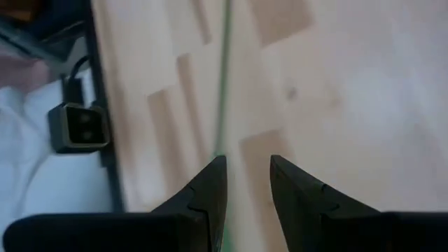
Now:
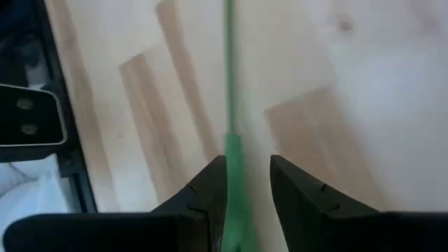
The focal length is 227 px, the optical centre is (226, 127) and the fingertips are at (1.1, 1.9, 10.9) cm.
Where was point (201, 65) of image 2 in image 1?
[202, 104]
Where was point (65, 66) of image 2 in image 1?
[109, 87]
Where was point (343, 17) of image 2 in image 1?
[291, 87]
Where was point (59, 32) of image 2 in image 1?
[107, 63]
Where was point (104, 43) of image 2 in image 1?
[138, 75]
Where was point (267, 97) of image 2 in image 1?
[241, 131]
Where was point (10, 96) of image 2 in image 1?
[77, 113]
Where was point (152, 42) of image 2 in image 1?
[171, 82]
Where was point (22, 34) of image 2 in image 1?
[81, 62]
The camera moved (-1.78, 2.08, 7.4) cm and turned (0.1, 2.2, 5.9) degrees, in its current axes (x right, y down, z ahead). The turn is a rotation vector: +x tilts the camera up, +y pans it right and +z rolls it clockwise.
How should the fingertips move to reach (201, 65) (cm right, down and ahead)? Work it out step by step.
Same point in image 1: (202, 104)
Lens distortion: small
Without the rotation = (202, 104) rotated by (-0.1, -2.2, -5.9) degrees = (191, 107)
Parallax in y = 107 − 65 = 42 px
Pixels from centre = 107 − 127 = -20 px
Depth = (focal length × move down − pixels from centre × move ahead) / parallax = (227 × 2.08 − (-20) × 7.4) / 42 = (472.16 − (-148)) / 42 = 620.16 / 42 = 14.8 cm
Right of the camera = (x − centre x) × depth / focal length = (201 − 226) × 14.8 / 227 = -1.6 cm
Down from the camera = (y − centre y) × depth / focal length = (65 − 127) × 14.8 / 227 = -4.0 cm
Offset = (right, down, depth) − fingertips = (-1.6, -4.0, 14.8) − (1.1, 1.9, 10.9) = (-2.7, -5.9, 3.9) cm
If I closed now, would that point be between the fingertips? no
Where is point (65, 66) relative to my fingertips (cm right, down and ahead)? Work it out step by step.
Same point in image 1: (109, 87)
Lens distortion: small
Without the rotation = (109, 87) rotated by (-0.1, -2.2, -5.9) degrees = (94, 100)
Parallax in y = 100 − 66 = 34 px
Pixels from centre = 100 − 127 = -27 px
Depth = (focal length × move down − pixels from centre × move ahead) / parallax = (227 × 2.08 − (-27) × 7.4) / 34 = (472.16 − (-199.8)) / 34 = 671.96 / 34 = 19.8 cm
Right of the camera ≈ -14.3 cm
Down from the camera ≈ -5.4 cm
Offset = (right, down, depth) − fingertips = (-14.3, -5.4, 19.8) − (1.1, 1.9, 10.9) = (-15.4, -7.3, 8.9) cm
If I closed now, would that point be between the fingertips? no
